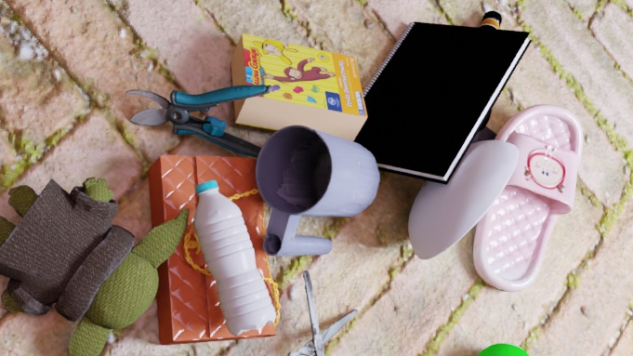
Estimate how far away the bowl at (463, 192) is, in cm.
86.7
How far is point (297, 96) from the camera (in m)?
0.852
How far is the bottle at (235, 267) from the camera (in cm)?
75.3
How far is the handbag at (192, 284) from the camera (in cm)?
80.7
